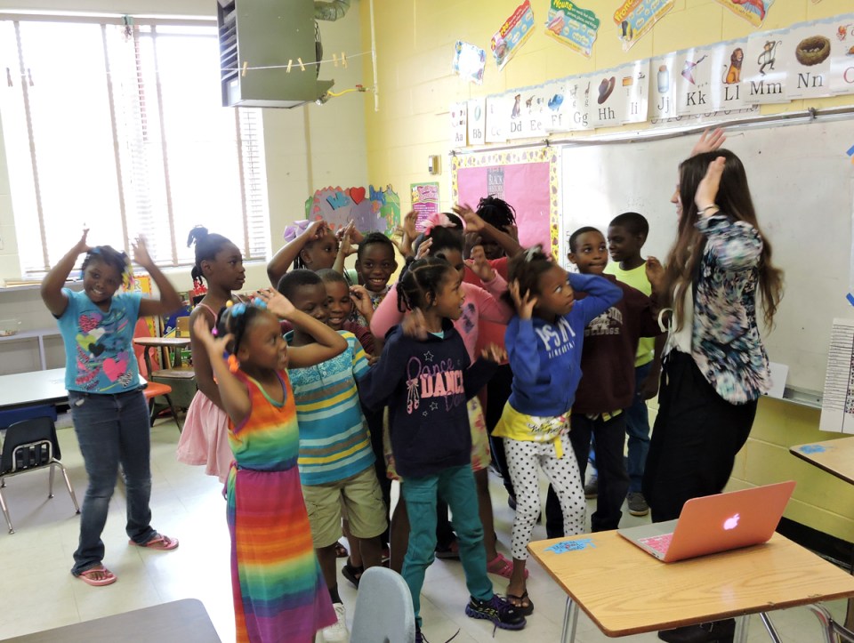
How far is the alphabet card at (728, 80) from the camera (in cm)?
303.7
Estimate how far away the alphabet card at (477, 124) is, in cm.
472.7
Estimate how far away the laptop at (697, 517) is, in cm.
150.6
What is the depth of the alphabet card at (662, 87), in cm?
335.0
